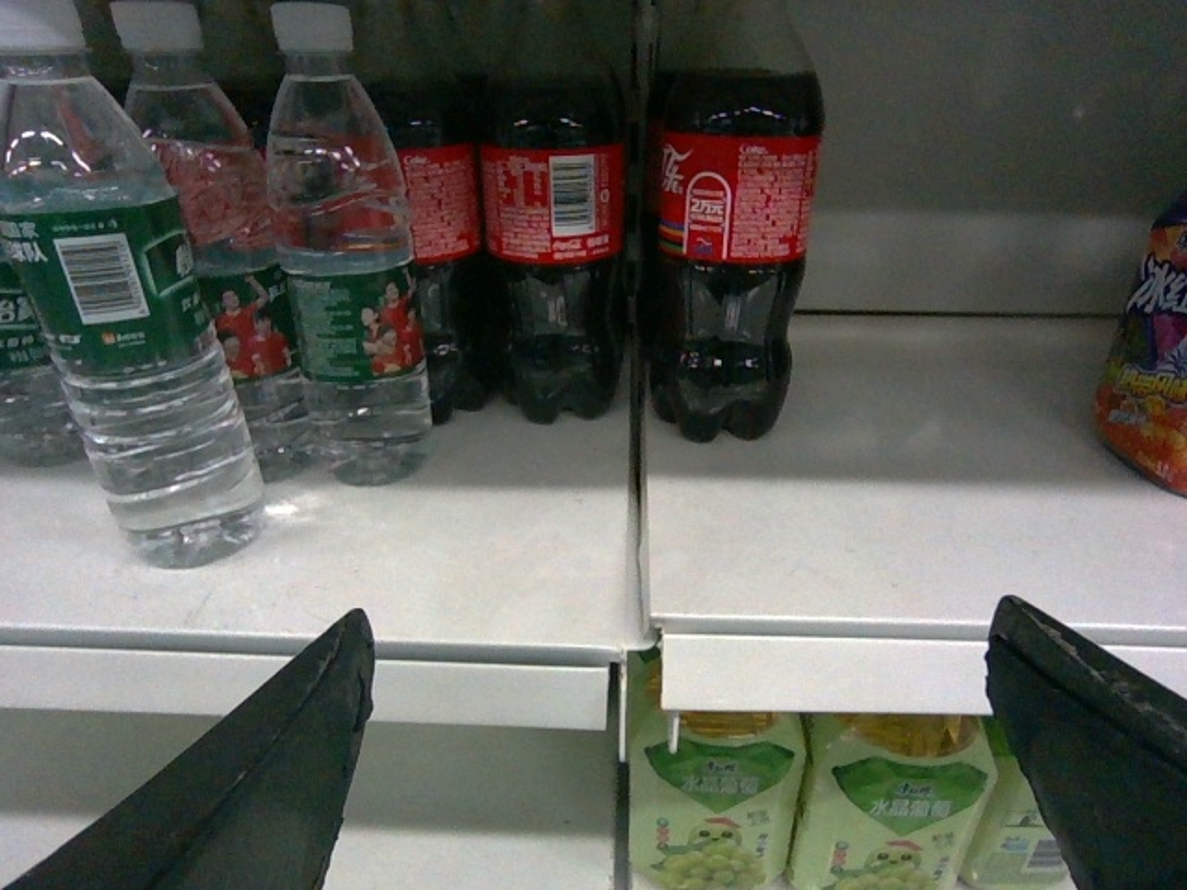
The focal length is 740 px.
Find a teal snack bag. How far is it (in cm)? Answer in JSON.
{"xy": [896, 787], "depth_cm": 41.6}
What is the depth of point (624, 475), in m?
0.405
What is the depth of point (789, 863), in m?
0.421
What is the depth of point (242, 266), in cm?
34.0
